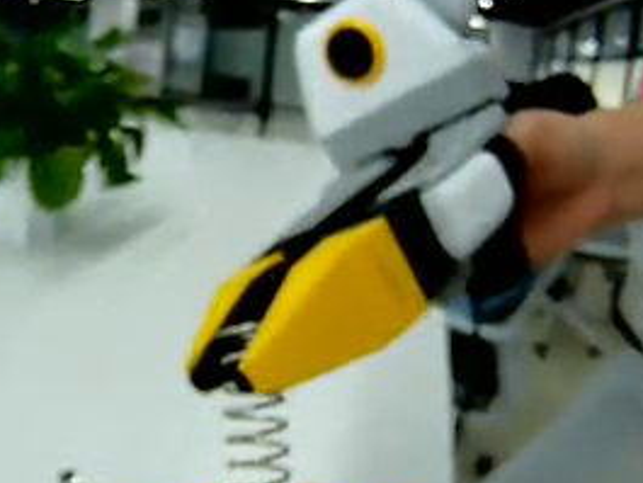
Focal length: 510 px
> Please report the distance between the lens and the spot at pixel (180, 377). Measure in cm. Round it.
41 centimetres
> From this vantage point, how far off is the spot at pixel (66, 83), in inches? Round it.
21 inches
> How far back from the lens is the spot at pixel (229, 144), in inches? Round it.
62 inches
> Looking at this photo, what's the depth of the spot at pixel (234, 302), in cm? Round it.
13 centimetres
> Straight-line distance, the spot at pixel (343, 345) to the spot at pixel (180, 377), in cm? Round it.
34 centimetres
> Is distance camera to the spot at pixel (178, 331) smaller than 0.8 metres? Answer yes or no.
yes
